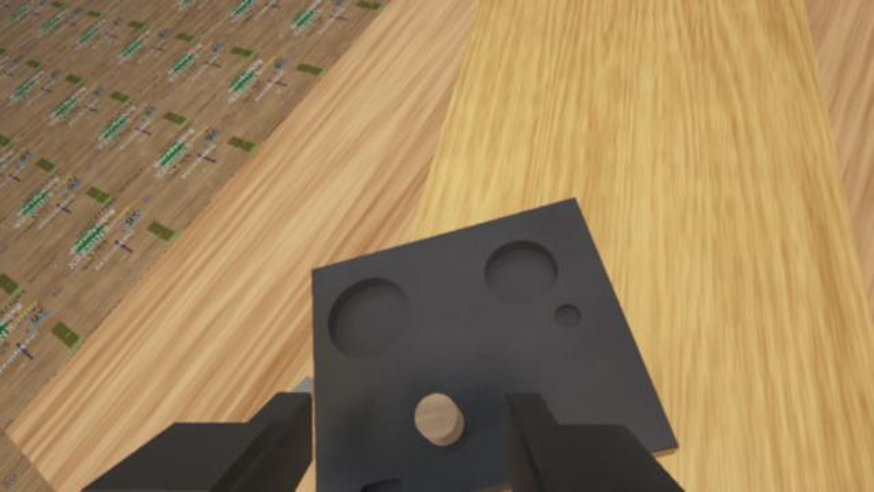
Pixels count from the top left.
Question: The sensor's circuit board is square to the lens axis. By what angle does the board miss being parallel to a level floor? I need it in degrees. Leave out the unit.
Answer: 35

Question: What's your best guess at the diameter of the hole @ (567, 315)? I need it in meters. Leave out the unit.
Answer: 0.014

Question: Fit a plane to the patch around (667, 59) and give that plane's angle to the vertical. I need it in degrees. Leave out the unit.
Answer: 90

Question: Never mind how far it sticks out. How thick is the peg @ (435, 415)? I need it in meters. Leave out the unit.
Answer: 0.021

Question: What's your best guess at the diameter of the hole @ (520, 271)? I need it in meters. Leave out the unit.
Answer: 0.042

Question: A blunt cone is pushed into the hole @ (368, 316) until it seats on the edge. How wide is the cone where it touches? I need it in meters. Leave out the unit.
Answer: 0.052

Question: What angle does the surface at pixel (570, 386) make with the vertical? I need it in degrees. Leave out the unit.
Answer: 90

